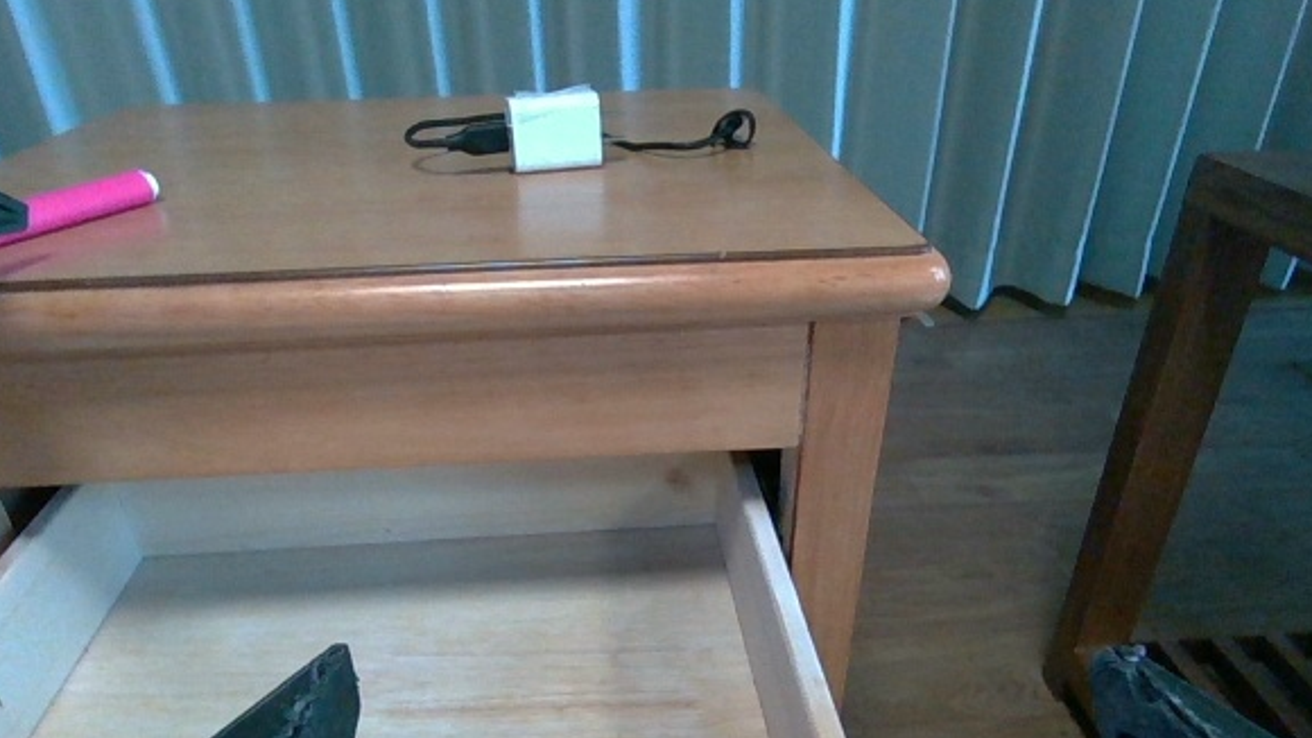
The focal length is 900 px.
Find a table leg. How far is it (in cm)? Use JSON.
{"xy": [1215, 261], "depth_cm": 61.4}
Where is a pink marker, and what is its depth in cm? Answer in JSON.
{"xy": [64, 207], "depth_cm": 40.1}
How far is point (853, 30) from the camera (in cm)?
137.3
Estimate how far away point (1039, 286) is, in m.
1.636
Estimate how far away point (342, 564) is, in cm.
50.9
